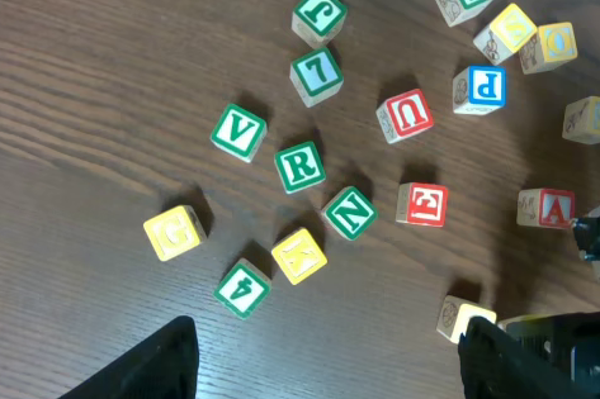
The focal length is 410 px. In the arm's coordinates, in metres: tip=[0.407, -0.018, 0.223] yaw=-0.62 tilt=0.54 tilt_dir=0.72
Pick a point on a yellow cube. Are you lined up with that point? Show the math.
Yellow cube: pixel (300, 256)
Going straight down, the gripper lands at: (286, 261)
Error right in the picture ≈ 0.009 m
Error up in the picture ≈ 0.004 m
Picture right, in the arm's axes = (cos(yaw), sin(yaw)) = (cos(-0.62), sin(-0.62)) = (0.814, -0.581)
Picture up, in the arm's axes = (-sin(yaw), cos(yaw)) = (0.581, 0.814)
Move = error right · picture right + error up · picture up = 0.009 · (0.814, -0.581) + 0.004 · (0.581, 0.814) = (0.010, -0.002) m
Target = tip + move = (0.407, -0.018) + (0.010, -0.002) = (0.417, -0.020) m
Distance to move = √(0.010² + (-0.002)²) = 0.010 m
Lined up (within 0.02 m)? 0.010 < 0.02, so yes
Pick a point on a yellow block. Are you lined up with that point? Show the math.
Yellow block: pixel (514, 28)
Going straight down, the gripper lands at: (286, 261)
Error right in the picture ≈ 0.174 m
Error up in the picture ≈ 0.181 m
Picture right, in the arm's axes = (cos(yaw), sin(yaw)) = (cos(-0.62), sin(-0.62)) = (0.814, -0.581)
Picture up, in the arm's axes = (-sin(yaw), cos(yaw)) = (0.581, 0.814)
Move = error right · picture right + error up · picture up = 0.174 · (0.814, -0.581) + 0.181 · (0.581, 0.814) = (0.247, 0.046) m
Target = tip + move = (0.407, -0.018) + (0.247, 0.046) = (0.654, 0.028) m
Distance to move = √(0.247² + 0.046²) = 0.251 m
Lined up (within 0.02 m)? 0.251 ≥ 0.02, so no
